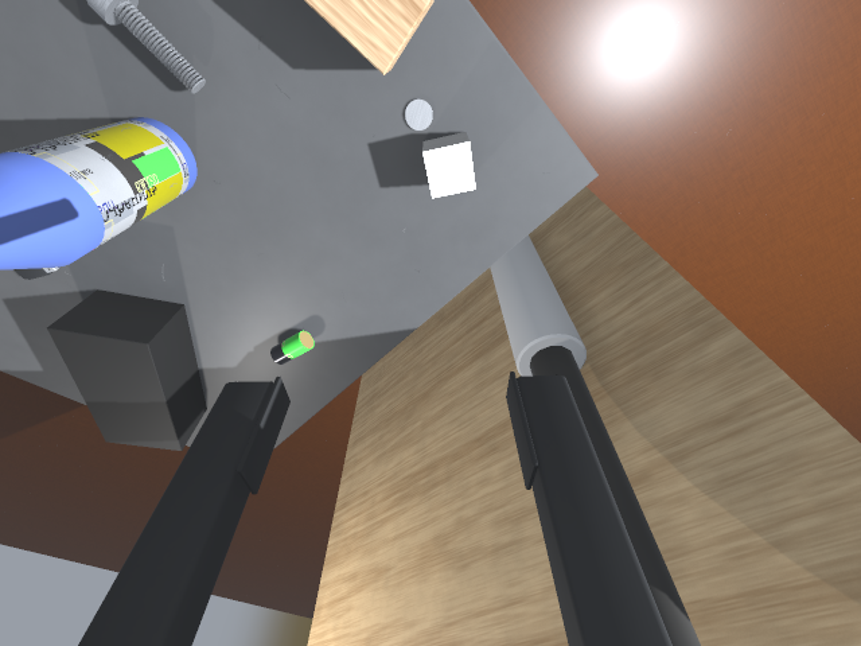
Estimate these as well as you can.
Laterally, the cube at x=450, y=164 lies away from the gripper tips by 0.028 m to the right.
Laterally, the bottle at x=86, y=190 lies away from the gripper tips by 0.212 m to the left.
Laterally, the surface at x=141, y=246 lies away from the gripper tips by 0.301 m to the left.
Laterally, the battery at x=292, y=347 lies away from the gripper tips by 0.159 m to the left.
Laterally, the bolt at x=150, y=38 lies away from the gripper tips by 0.197 m to the left.
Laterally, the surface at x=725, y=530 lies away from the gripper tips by 0.246 m to the right.
